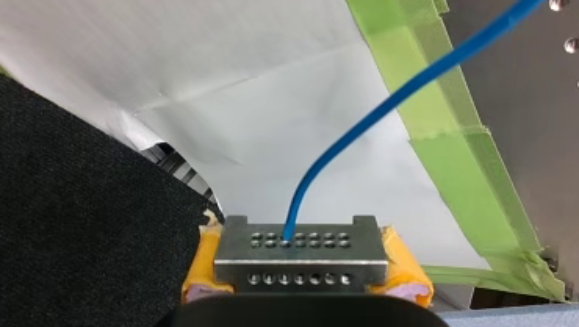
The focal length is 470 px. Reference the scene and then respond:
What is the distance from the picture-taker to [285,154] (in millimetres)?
348

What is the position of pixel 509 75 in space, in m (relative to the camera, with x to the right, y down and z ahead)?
(0.099, -0.040, 0.215)

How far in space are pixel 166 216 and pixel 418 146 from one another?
28.2 cm

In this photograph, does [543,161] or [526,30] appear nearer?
[526,30]

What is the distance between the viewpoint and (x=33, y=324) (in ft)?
1.249

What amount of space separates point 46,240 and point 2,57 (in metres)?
0.172

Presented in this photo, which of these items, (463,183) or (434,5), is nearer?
(434,5)

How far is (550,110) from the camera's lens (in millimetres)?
218

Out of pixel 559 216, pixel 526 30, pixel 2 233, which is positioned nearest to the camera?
pixel 526 30

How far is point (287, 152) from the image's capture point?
0.345m

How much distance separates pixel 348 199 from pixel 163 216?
207mm

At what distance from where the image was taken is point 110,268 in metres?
0.422

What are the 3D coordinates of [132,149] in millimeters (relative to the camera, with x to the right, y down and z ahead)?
(-156, -14, 471)

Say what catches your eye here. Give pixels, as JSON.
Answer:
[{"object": "blue cable", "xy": [396, 96]}]

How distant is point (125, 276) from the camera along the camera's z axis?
0.426 meters

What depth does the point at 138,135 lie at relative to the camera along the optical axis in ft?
1.492

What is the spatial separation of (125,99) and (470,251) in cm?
31.3

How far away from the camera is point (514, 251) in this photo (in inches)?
11.82
